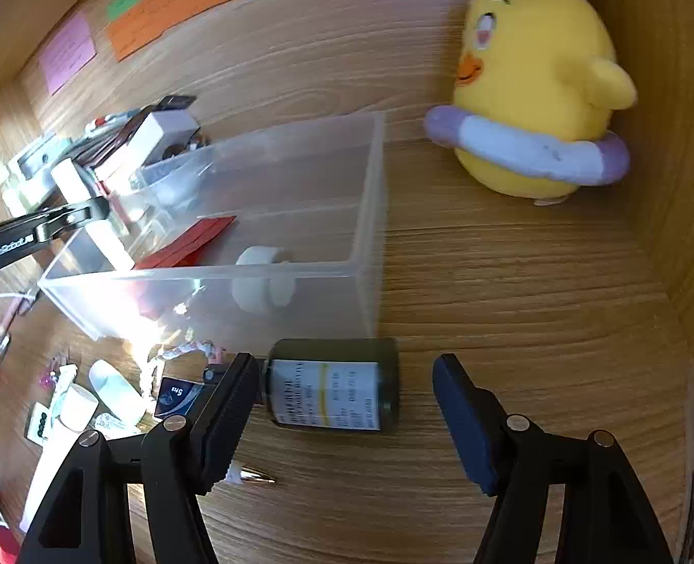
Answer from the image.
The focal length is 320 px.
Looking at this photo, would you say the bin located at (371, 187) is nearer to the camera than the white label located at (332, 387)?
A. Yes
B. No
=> B
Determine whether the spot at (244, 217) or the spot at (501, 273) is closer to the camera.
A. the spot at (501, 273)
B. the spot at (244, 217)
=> A
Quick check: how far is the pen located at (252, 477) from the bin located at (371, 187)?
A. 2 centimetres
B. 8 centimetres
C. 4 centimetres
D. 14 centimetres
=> D
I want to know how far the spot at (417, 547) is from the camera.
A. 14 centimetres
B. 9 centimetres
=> B
